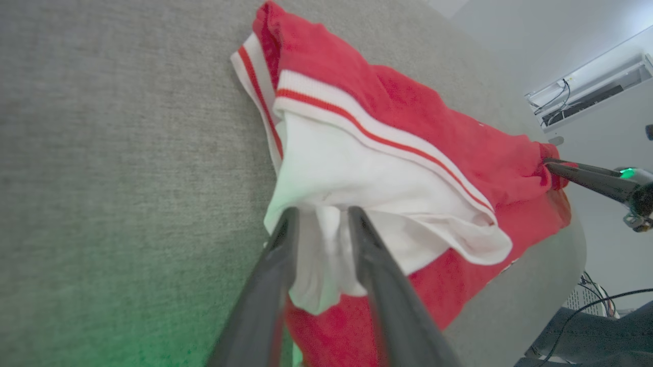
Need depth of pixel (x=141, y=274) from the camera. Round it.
9 centimetres
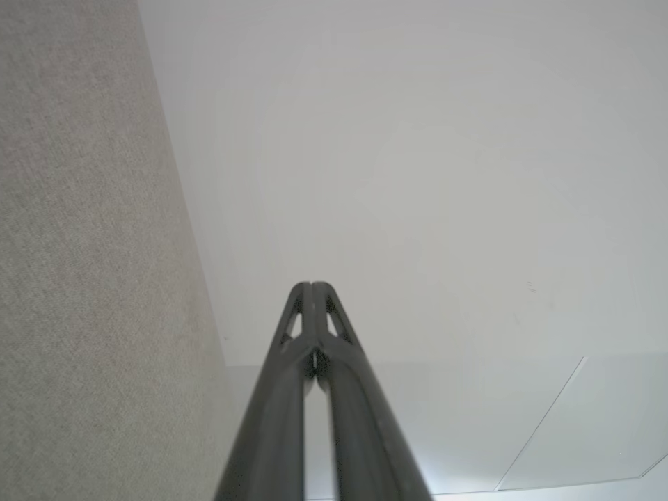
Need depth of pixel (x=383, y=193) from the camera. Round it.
57 centimetres
